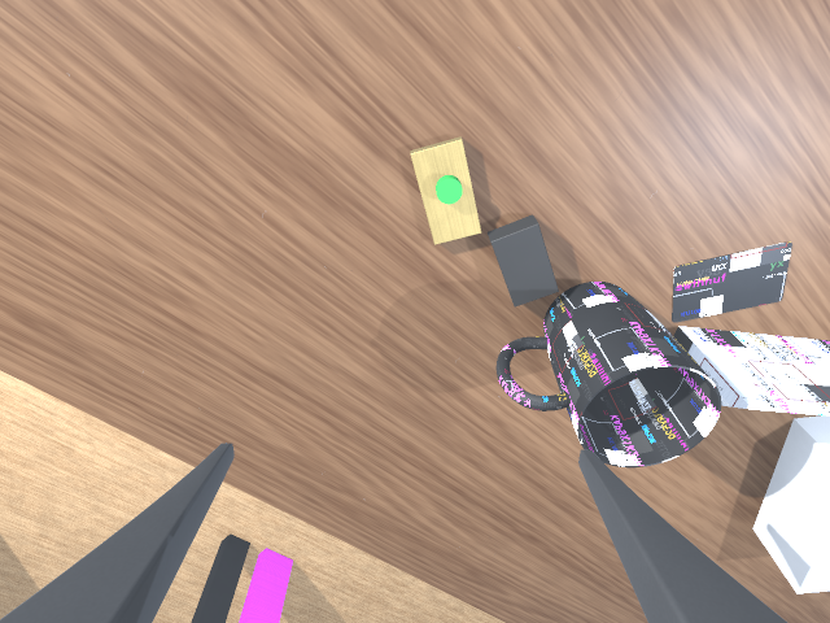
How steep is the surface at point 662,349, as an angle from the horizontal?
90 degrees.
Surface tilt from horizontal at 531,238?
0 degrees.
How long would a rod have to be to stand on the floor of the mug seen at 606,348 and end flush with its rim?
107 mm.
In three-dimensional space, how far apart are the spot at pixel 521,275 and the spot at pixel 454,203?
74 mm.
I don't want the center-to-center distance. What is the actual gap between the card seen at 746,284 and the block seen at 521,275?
94 mm.
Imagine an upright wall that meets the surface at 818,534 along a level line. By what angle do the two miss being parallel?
1 degree.
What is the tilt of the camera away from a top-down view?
31 degrees.
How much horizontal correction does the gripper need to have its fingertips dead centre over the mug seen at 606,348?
178 mm.
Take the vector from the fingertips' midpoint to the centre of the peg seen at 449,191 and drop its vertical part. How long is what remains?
31 mm.
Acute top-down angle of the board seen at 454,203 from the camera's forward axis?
15 degrees.
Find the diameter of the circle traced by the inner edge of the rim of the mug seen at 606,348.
84 mm.
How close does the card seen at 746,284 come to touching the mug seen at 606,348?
30 mm.
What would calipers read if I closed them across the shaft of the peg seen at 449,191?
18 mm.
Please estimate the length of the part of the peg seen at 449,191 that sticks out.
8 mm.
